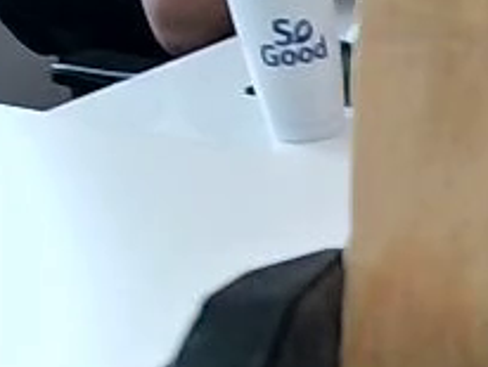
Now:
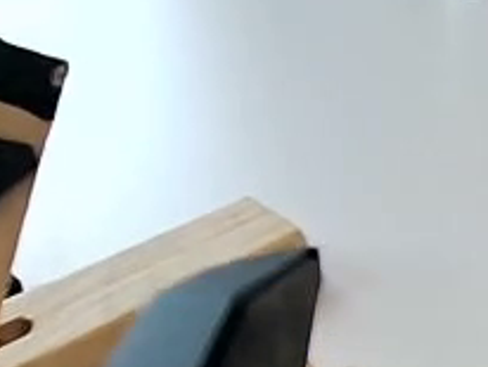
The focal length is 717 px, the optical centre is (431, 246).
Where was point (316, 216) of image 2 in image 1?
out of view
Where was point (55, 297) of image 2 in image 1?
out of view
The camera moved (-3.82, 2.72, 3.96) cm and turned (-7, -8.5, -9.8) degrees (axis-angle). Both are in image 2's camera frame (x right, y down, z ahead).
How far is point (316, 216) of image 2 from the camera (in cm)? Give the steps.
In image 1: out of view, so can't triangulate
Estimated depth ≈ 31.8 cm
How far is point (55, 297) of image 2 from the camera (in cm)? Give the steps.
In image 1: out of view, so can't triangulate
Estimated depth ≈ 24.9 cm
